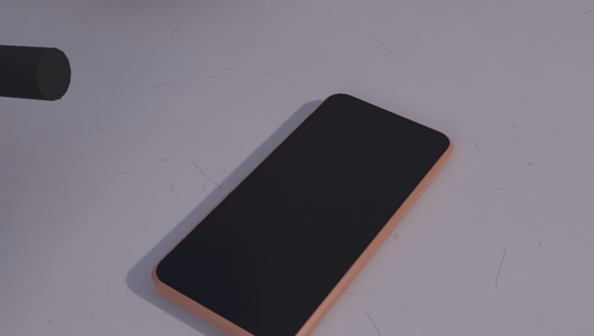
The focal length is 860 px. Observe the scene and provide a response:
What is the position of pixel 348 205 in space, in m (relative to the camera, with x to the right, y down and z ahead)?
(0.023, 0.016, 0.377)

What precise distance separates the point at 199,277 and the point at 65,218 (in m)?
0.077

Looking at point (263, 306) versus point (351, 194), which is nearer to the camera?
point (263, 306)

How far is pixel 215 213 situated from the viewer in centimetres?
37.5

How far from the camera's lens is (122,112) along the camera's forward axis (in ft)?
1.437

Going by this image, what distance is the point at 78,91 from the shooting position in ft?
1.479

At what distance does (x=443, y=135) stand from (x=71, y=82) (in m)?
0.197

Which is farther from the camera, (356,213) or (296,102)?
(296,102)

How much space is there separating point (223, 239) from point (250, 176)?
40 mm

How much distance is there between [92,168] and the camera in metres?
0.408

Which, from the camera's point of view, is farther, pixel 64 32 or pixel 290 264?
pixel 64 32

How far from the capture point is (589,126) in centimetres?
42.5

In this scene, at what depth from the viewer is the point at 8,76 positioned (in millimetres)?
351

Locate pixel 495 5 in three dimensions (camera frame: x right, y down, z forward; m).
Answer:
(0.116, -0.095, 0.502)

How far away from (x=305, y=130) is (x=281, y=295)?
0.327 ft

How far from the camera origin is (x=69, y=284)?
358 millimetres

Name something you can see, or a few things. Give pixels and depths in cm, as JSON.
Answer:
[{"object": "phone", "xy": [303, 220], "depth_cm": 37.1}]

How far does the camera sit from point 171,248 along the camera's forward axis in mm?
362
